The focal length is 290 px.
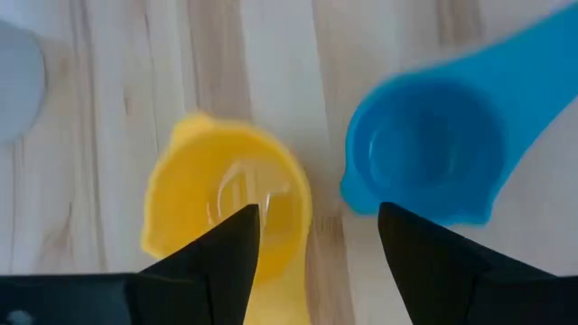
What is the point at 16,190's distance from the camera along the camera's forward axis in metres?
0.21

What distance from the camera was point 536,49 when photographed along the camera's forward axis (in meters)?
0.12

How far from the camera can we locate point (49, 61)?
0.21 metres

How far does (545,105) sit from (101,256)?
0.26 metres

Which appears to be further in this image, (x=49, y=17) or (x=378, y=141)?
(x=49, y=17)

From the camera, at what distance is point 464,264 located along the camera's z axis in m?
0.06

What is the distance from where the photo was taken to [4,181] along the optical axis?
8.41 inches

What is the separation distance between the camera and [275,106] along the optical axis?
17.4 cm

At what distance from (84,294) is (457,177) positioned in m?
0.14

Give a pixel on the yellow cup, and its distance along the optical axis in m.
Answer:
(226, 203), 0.167 m

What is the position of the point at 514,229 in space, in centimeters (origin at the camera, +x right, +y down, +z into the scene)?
(11.1, 3.2, 14.4)

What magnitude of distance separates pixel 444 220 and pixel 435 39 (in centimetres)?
9.8

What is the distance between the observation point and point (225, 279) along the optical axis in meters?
0.07

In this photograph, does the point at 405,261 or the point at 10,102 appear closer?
the point at 405,261

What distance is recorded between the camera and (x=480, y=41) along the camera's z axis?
0.15 metres

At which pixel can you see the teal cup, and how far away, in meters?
(429, 158), 0.143 meters

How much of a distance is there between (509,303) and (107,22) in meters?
0.26

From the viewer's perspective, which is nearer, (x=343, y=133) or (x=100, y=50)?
(x=343, y=133)

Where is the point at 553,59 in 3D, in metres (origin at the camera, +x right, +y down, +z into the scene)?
(0.109, -0.045, 0.121)
